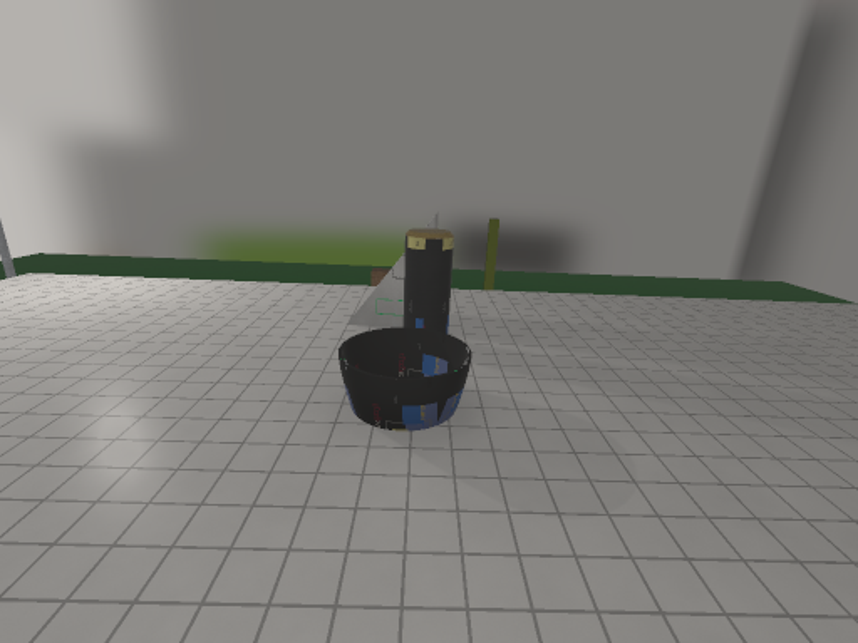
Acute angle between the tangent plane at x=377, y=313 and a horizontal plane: 90°
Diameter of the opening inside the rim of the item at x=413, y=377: 10.6 centimeters
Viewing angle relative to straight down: 71°
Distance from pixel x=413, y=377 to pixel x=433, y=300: 9.2 centimeters
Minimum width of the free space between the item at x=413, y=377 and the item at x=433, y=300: 5.3 centimeters
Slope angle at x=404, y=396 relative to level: 81°
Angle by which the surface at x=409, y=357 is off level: 78°
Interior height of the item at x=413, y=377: 4.6 centimeters
